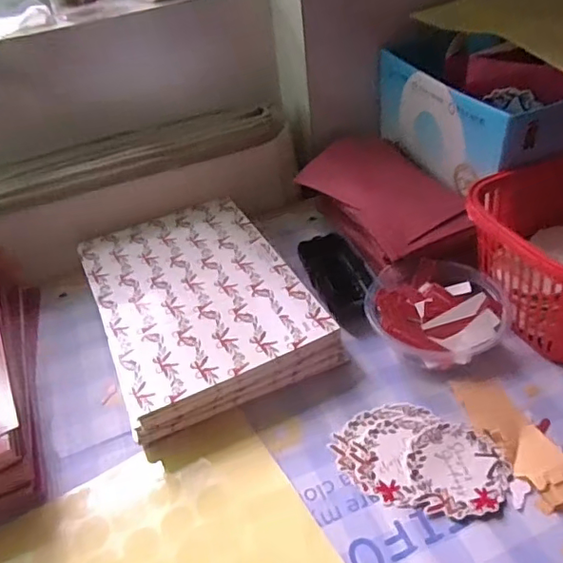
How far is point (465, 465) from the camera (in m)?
0.382
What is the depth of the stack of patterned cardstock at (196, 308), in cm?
52.8
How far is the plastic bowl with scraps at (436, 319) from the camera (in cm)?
46.9
